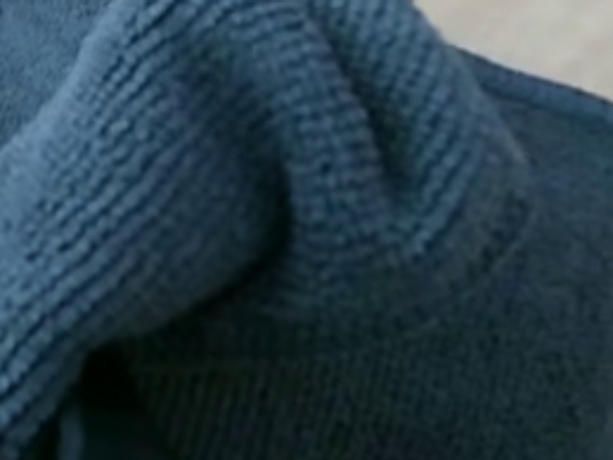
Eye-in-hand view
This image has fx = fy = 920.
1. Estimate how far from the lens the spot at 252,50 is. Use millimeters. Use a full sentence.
The depth of the spot at 252,50 is 96 mm.
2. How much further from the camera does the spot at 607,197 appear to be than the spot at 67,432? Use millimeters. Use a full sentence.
How much farther the spot at 607,197 is than the spot at 67,432 from the camera: 61 mm.
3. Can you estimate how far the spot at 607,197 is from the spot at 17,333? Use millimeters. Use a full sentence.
A straight line from the spot at 17,333 to the spot at 607,197 would be 95 mm long.
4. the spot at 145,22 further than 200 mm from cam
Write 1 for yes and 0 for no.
0
